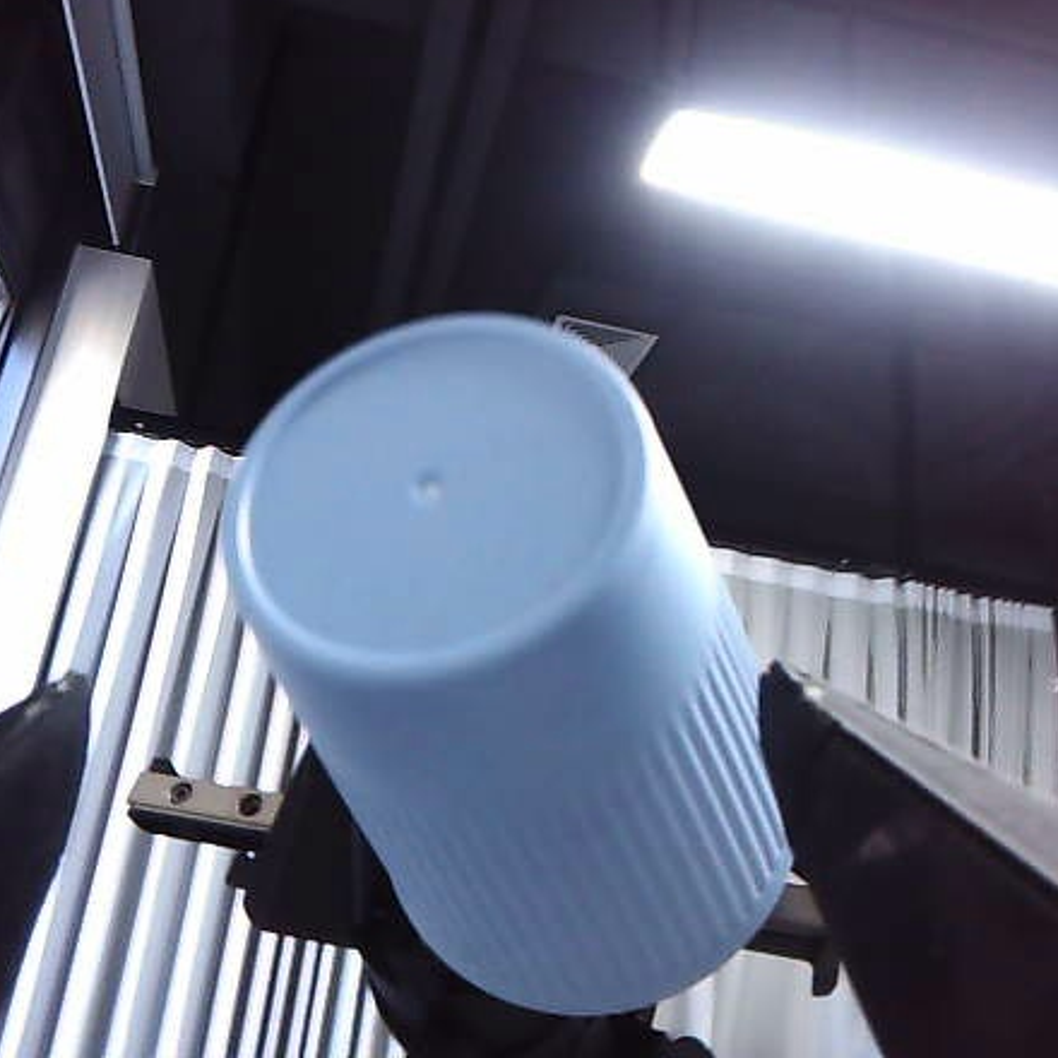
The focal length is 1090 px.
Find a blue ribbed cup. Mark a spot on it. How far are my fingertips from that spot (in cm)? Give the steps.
Where the fingertips would meet: pixel (426, 702), depth ≈ 13.3 cm
Blue ribbed cup: pixel (486, 602), depth ≈ 13.2 cm
Forward = object depth - fingertip depth = 13.2 - 13.3 = -0.1 cm
Right of the fingertips ≈ 0.7 cm
Down from the fingertips ≈ -1.2 cm
Straight-line distance = √(forward² + right² + down²) = √((-0.1)² + 0.7² + (-1.2)²) = 1.4 cm
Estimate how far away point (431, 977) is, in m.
0.30
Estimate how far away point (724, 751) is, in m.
0.15
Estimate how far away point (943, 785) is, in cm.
9.8
